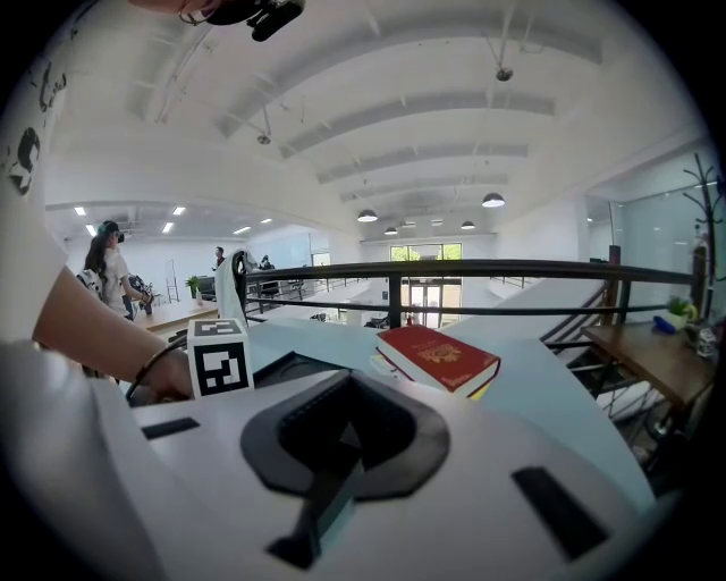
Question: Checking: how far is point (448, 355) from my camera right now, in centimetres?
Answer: I'd say 33.1 centimetres.

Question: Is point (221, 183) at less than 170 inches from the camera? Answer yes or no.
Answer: Yes

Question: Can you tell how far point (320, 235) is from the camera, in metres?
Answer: Maybe 5.616 metres.

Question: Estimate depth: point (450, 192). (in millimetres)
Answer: 4963 millimetres.

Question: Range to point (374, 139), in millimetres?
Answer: Somewhere near 3094 millimetres.

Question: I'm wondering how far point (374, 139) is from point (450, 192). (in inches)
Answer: Roughly 132.6 inches.

